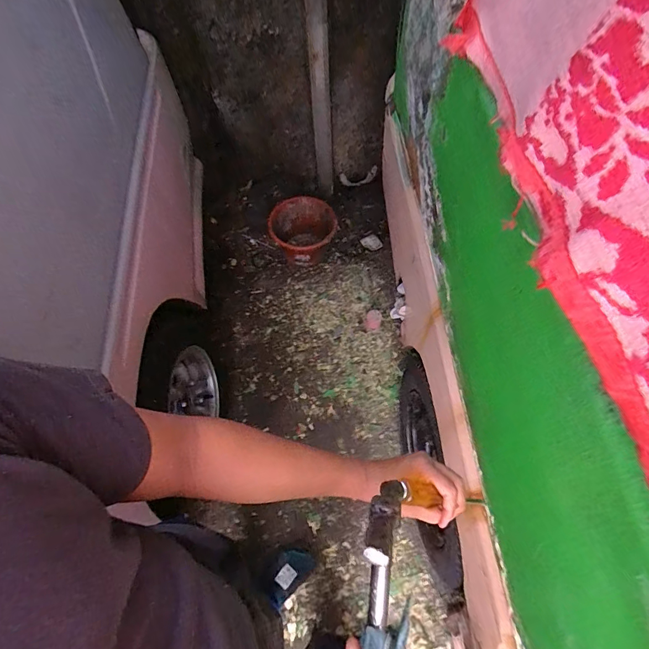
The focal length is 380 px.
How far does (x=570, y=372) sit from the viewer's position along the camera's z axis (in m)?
0.325

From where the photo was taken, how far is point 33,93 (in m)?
0.807

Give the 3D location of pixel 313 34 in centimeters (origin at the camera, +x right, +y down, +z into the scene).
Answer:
(-3.5, -90.0, 118.7)

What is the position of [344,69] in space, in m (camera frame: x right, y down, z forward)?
(0.070, -0.909, 1.365)

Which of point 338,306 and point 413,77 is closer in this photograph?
point 413,77

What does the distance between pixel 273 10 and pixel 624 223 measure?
130.9 centimetres

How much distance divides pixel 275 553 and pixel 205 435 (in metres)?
0.991

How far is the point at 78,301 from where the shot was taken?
951mm

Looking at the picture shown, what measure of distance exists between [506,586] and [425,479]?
209 mm

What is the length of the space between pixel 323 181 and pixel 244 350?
875 mm

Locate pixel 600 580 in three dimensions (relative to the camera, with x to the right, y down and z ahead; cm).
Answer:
(23.1, 21.4, 32.0)

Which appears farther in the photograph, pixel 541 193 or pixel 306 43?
pixel 306 43

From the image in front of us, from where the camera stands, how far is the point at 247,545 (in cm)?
119.2

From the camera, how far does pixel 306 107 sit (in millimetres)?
1488

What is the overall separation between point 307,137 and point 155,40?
0.677 m

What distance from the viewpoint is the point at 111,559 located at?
24.1 cm

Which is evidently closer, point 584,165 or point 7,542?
point 7,542

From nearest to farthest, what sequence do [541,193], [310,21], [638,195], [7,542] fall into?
[7,542], [638,195], [541,193], [310,21]

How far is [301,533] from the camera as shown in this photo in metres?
1.200

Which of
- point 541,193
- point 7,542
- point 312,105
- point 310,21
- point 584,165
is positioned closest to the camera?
point 7,542

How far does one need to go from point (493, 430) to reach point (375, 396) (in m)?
0.865

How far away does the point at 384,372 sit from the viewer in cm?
140.9

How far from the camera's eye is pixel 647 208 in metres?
0.245
